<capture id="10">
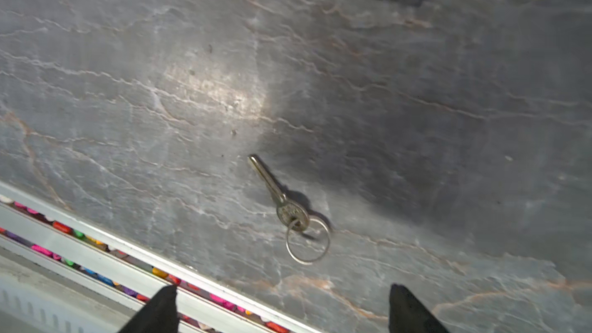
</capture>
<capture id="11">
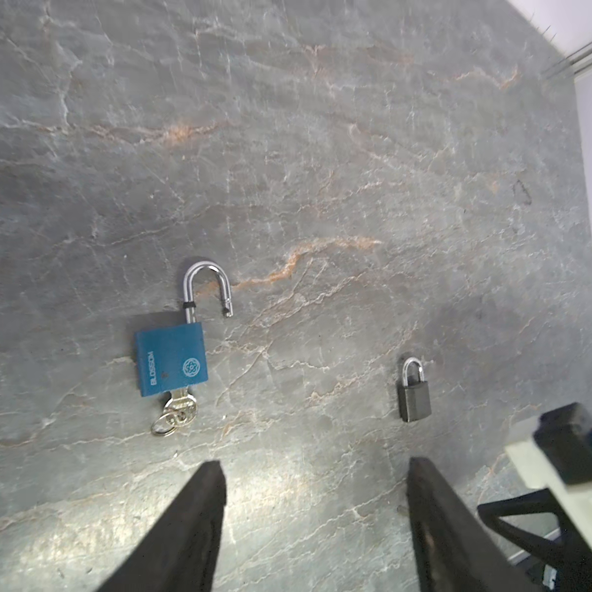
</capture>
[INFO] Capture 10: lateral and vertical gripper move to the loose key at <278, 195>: 0.0 cm to the left / 1.0 cm up
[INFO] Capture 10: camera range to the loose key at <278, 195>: 12.7 cm
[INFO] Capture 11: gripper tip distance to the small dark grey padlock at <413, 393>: 22.7 cm
